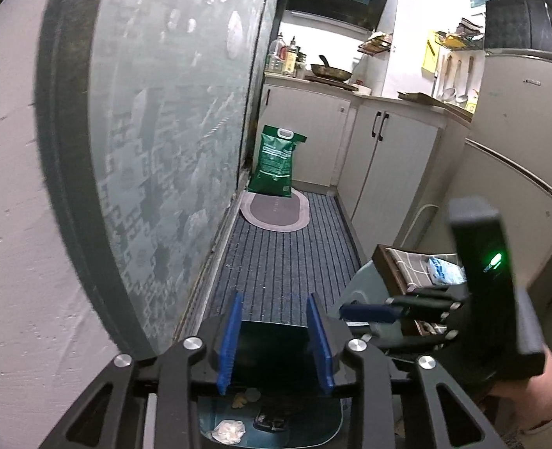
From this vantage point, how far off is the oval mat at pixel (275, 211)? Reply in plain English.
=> The estimated depth of the oval mat at pixel (275, 211) from the camera is 52.2 in.
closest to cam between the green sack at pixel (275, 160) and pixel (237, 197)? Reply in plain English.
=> Comparing the green sack at pixel (275, 160) and pixel (237, 197), the smaller distance from the camera belongs to pixel (237, 197).
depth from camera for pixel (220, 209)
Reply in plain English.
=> Looking through the camera, pixel (220, 209) is about 32.9 in away.
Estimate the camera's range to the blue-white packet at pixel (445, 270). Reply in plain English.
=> In camera coordinates, the blue-white packet at pixel (445, 270) has a depth of 12.2 in.
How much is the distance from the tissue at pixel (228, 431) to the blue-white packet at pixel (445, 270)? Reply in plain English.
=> The segment joining the tissue at pixel (228, 431) and the blue-white packet at pixel (445, 270) has a length of 22.1 in.
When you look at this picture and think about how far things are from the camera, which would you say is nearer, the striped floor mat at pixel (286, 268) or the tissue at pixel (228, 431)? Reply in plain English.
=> Of the striped floor mat at pixel (286, 268) and the tissue at pixel (228, 431), the shallower in depth is the tissue.
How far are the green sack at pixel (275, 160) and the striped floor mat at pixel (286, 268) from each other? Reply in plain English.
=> The Euclidean distance from the green sack at pixel (275, 160) to the striped floor mat at pixel (286, 268) measures 28.3 in.
